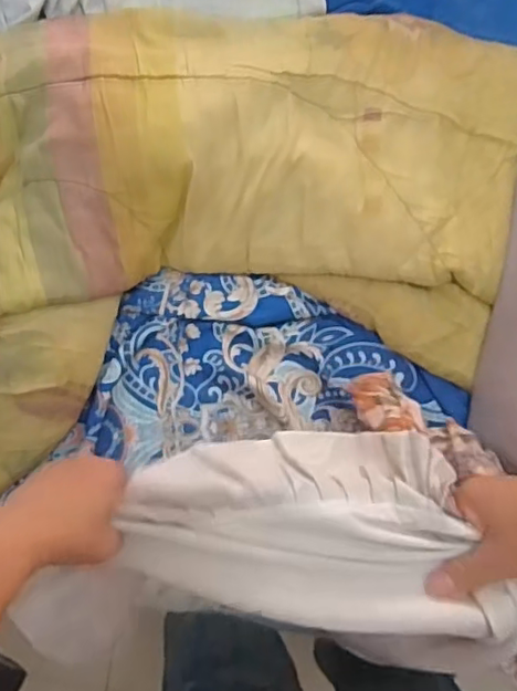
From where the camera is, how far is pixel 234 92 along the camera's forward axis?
78.7cm

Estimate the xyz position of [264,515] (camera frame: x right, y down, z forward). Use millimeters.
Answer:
(1, 116, 477)

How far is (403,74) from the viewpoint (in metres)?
0.851

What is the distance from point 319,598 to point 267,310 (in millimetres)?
440

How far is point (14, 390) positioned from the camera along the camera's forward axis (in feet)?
2.482

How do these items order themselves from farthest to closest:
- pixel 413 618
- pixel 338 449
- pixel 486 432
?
1. pixel 486 432
2. pixel 338 449
3. pixel 413 618

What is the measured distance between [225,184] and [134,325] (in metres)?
0.223

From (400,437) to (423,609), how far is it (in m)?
0.119

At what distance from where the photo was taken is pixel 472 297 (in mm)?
860

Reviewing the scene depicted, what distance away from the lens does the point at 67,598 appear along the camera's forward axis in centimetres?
51.6

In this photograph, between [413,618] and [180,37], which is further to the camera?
[180,37]

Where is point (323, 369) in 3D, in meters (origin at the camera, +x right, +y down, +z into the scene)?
(0.080, 0.026, 0.878)

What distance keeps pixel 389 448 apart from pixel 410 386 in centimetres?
37.8

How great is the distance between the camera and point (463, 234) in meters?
0.835

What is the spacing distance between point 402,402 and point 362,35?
49.9 cm

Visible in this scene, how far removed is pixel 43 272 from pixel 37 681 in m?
0.919

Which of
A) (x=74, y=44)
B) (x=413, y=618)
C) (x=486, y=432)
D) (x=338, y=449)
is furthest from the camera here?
(x=486, y=432)

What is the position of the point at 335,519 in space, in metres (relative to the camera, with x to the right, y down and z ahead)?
(0.050, 0.116, 0.477)

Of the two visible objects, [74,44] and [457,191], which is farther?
[457,191]

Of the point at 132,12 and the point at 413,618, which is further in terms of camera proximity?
the point at 132,12

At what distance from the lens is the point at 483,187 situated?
0.868 m

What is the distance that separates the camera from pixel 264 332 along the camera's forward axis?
0.873 meters

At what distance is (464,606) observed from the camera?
1.536 feet
